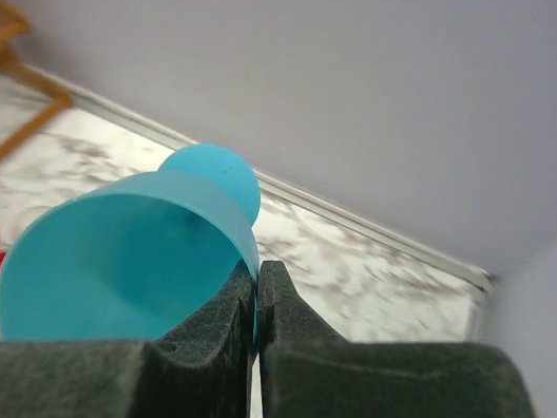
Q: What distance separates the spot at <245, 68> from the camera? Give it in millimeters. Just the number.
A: 606
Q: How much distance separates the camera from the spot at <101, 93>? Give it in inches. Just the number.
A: 31.1
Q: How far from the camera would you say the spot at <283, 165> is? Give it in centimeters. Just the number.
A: 73.4
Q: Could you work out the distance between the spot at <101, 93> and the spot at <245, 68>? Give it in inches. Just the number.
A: 13.5
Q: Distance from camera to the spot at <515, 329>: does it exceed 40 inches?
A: no
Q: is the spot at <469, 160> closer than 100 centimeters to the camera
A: yes
